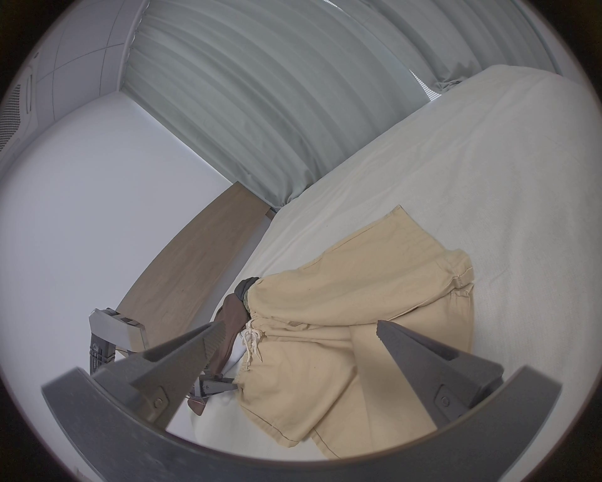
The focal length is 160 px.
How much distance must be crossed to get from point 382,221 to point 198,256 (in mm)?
1041

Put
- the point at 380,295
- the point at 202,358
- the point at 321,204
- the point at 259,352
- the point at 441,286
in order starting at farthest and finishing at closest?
1. the point at 321,204
2. the point at 259,352
3. the point at 380,295
4. the point at 441,286
5. the point at 202,358

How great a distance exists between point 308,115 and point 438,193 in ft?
3.167

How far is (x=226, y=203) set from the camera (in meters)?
1.211

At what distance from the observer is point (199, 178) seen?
1.202m

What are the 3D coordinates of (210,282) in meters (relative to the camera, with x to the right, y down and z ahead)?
(-0.561, 0.254, 0.920)

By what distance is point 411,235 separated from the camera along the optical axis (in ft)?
0.774

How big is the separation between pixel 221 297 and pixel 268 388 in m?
0.830

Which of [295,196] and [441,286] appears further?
[295,196]

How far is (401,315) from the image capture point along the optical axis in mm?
151

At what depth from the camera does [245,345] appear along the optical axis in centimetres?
34.2

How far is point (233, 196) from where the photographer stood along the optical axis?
1271 millimetres

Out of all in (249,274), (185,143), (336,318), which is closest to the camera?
(336,318)

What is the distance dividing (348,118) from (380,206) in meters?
0.809

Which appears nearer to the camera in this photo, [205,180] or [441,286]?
[441,286]

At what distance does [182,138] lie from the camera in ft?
3.686

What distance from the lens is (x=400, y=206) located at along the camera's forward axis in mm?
293

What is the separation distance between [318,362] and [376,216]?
0.311m

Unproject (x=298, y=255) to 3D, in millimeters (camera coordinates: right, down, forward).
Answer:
(-6, 46, 525)

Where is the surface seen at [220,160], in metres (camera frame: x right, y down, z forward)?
(-0.693, -0.695, 1.232)

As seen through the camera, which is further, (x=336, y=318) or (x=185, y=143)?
(x=185, y=143)

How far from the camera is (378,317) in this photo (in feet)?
0.527

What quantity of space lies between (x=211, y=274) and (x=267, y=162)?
91.4 centimetres
